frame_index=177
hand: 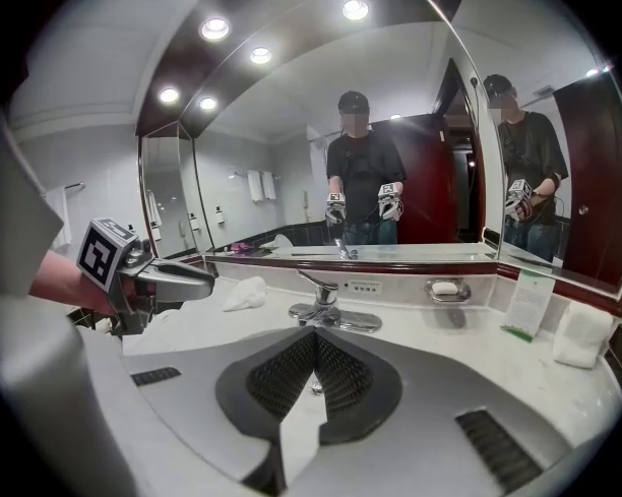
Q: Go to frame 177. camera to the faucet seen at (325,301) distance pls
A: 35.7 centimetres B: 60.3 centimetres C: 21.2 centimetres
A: A
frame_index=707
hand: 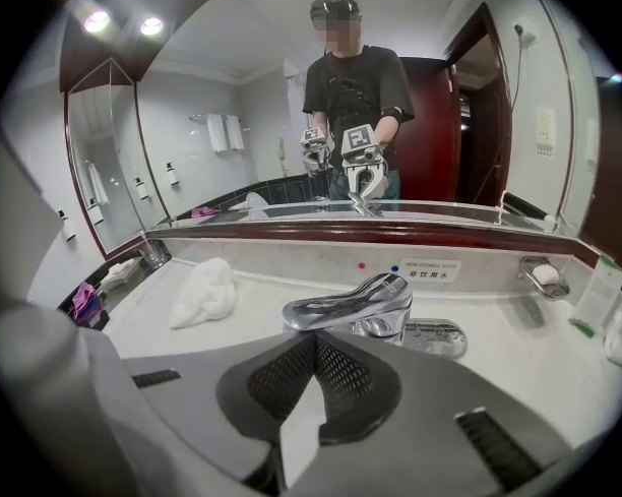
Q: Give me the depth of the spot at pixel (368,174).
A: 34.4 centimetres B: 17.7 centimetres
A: A
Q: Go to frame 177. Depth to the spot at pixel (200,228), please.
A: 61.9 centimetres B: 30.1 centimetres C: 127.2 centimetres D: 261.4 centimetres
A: C
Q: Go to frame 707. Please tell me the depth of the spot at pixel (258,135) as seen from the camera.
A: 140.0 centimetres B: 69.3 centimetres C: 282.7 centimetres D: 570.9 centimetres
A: A
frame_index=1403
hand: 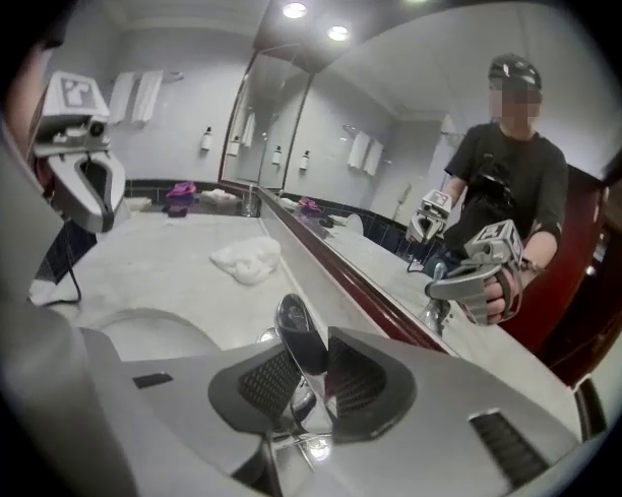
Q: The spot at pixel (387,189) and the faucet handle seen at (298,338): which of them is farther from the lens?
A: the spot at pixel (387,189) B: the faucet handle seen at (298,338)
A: A
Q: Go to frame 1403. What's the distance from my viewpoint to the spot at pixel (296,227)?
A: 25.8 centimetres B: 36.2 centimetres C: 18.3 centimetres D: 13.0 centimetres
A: B
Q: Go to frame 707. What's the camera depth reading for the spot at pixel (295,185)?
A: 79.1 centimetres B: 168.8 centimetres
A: B
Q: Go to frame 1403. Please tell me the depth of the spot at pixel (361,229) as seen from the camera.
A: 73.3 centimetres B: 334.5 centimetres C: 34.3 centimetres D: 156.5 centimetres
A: D
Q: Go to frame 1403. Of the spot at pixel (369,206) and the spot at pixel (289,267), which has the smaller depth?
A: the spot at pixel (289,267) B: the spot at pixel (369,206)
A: A
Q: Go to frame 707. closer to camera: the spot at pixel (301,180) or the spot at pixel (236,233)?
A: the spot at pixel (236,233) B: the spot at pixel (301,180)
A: A
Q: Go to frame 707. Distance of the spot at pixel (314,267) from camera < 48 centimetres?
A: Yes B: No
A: A
